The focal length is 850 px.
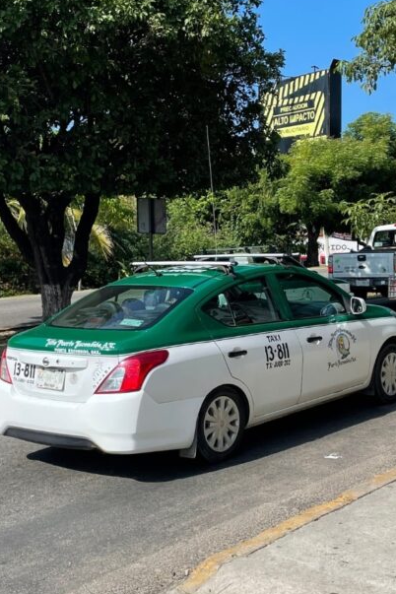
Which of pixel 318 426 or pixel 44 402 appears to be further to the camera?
pixel 318 426

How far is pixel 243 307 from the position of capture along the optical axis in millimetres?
7062

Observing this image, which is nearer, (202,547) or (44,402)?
(202,547)

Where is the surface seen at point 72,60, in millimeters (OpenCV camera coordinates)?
(-1909, -3588, 12777)

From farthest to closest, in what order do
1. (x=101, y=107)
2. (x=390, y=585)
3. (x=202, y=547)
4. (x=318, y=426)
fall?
(x=101, y=107) > (x=318, y=426) > (x=202, y=547) > (x=390, y=585)

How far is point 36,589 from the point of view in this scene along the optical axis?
4569 mm

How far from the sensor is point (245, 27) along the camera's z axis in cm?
1507

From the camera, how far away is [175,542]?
5143 mm

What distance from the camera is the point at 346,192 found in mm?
31009

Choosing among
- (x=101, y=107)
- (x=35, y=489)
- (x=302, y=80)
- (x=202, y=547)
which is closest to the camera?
(x=202, y=547)

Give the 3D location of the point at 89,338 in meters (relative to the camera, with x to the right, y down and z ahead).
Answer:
(-0.81, 0.31, 6.45)

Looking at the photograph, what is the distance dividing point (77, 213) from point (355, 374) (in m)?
19.8

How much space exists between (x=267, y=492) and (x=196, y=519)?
0.68 metres

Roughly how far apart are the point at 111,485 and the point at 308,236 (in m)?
26.8

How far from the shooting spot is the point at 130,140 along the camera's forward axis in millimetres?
14100

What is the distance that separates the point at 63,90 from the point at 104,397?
8.50m

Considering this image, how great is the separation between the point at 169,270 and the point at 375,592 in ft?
13.4

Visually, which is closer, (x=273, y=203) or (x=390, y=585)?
(x=390, y=585)

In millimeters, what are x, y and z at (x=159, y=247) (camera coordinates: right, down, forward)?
(-1331, -1694, 29190)

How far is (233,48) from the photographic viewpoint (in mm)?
14642

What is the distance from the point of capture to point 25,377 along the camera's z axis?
6.67m

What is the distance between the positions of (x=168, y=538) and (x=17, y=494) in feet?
4.92

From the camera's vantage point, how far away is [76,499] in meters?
6.00
